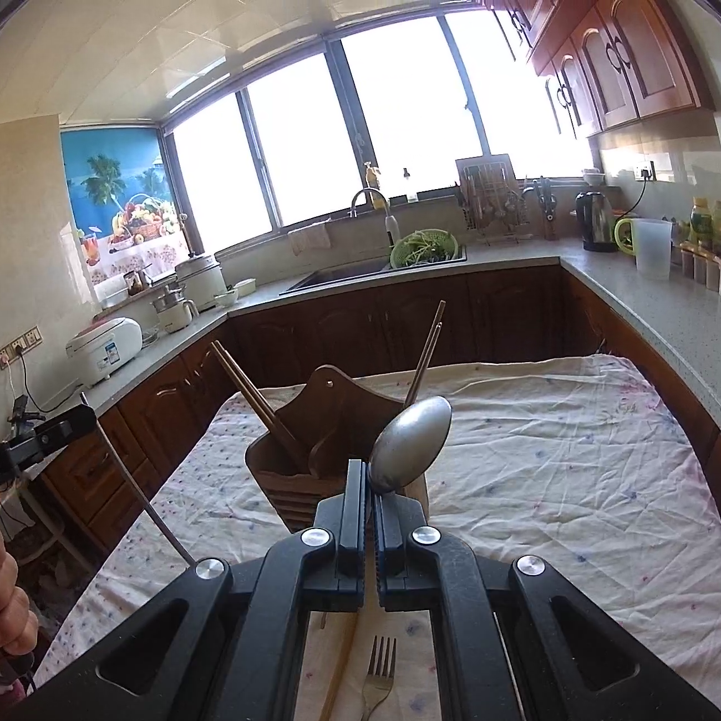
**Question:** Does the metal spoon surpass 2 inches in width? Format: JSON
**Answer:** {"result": false}

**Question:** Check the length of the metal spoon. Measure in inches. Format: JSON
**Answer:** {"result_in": 1.4}

